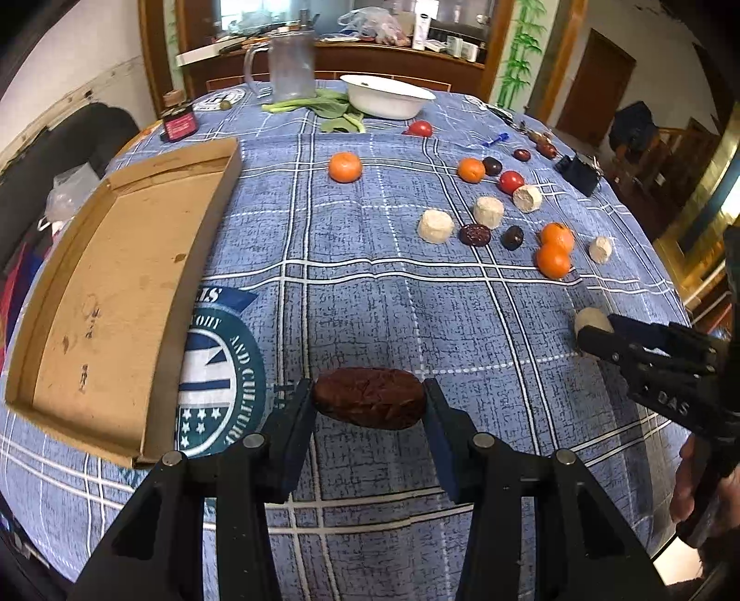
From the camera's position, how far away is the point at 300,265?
197mm

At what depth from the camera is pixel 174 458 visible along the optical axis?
2.42 inches

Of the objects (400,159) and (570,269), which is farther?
(400,159)

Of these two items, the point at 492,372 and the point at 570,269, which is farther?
the point at 570,269

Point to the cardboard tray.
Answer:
[116, 287]

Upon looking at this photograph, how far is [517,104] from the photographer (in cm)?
81.9

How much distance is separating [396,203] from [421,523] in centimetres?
24.7

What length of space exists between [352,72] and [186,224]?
889 mm

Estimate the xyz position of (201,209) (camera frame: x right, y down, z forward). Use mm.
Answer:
(-160, -97, 226)

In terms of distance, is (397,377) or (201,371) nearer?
(397,377)

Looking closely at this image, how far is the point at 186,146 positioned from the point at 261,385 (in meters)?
0.28

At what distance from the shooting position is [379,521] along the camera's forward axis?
0.11 meters

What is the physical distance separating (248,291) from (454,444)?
6.37 inches

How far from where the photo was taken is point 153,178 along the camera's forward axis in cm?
24.3

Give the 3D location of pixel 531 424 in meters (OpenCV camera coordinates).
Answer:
(0.103, 0.072, 0.148)

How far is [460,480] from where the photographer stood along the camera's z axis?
0.06 meters

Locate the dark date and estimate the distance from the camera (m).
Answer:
(369, 403), 0.101 m

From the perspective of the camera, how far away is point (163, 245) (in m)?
0.20

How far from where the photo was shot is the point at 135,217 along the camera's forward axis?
0.22 m
